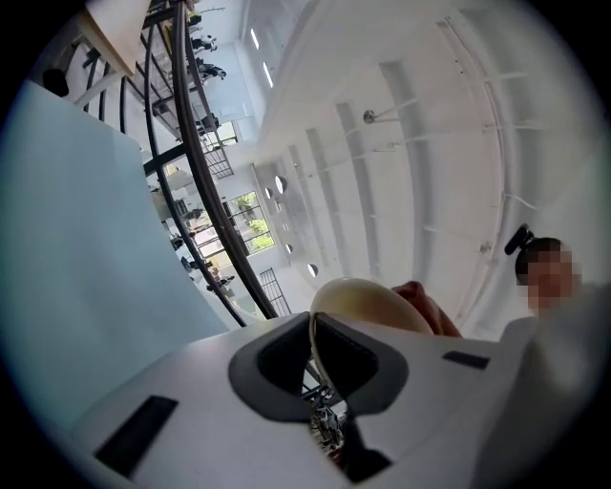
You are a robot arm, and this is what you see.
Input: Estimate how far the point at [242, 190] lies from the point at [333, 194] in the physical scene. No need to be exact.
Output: 4.62 meters
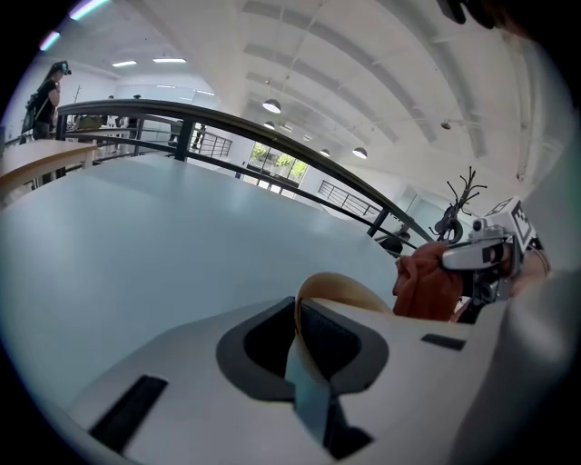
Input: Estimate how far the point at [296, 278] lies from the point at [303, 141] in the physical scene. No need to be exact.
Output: 7.03 meters
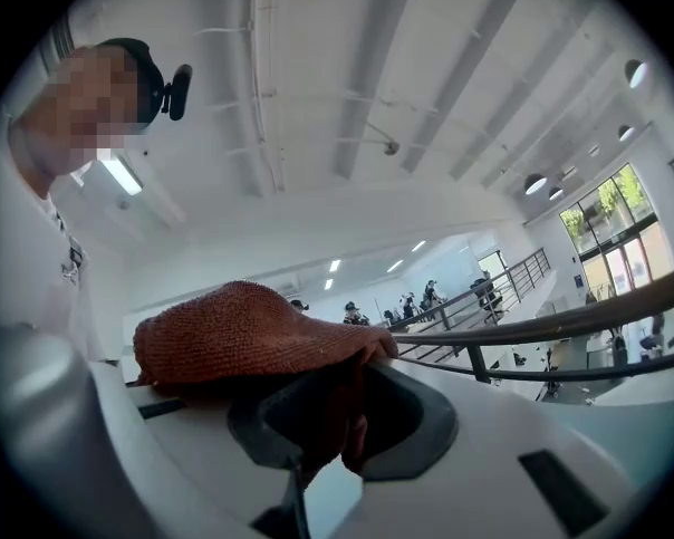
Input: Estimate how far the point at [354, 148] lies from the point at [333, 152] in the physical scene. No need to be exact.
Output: 0.33 meters
